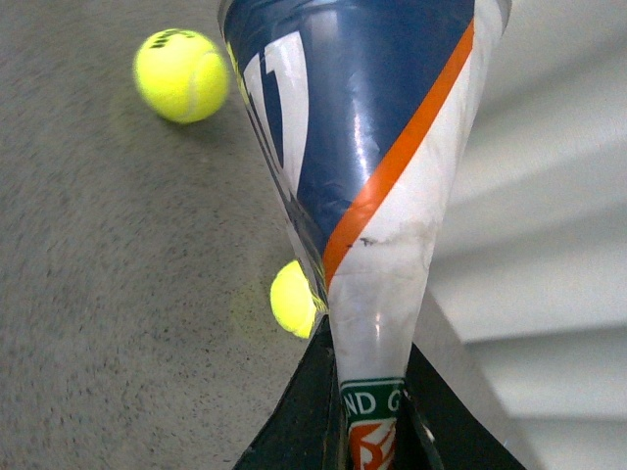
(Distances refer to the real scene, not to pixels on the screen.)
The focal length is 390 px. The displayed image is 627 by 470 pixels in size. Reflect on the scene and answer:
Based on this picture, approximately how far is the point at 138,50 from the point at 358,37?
32.6cm

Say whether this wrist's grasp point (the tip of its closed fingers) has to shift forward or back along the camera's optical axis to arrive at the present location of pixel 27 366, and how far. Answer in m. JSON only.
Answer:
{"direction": "forward", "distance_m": 0.116}

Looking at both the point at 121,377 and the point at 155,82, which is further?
the point at 155,82

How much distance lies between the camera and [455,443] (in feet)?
0.20

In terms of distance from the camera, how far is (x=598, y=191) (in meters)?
0.35

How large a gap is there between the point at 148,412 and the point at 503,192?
1.216ft

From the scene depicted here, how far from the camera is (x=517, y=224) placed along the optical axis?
41.2 centimetres

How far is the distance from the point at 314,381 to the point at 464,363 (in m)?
0.53

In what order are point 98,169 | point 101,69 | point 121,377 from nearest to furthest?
point 121,377 → point 98,169 → point 101,69

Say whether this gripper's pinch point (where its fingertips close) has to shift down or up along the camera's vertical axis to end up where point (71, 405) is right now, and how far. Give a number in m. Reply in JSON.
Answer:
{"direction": "down", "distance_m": 0.074}

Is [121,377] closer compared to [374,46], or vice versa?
[374,46]

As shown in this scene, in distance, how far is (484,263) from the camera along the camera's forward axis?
47.2 centimetres

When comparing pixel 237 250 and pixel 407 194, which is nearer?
pixel 407 194

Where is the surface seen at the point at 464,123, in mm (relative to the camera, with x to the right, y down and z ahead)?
(29, -22, 75)

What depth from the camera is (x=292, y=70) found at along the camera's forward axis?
74mm

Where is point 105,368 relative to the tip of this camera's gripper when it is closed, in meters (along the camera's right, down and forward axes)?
(-0.138, 0.058, 0.141)

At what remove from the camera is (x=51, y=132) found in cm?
26.2

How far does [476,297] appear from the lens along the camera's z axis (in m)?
0.50

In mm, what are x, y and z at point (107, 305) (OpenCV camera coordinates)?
(-135, 43, 253)

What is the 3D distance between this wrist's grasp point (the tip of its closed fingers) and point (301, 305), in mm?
204

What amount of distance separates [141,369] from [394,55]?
0.836ft

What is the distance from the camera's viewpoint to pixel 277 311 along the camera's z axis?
1.034 feet

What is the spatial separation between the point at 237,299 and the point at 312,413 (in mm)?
263

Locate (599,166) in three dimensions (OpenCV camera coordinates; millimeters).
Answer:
(250, -64, 339)

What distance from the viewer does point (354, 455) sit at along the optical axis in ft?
0.23

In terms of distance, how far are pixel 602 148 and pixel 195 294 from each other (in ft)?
1.19

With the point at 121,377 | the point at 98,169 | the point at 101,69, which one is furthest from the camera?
the point at 101,69
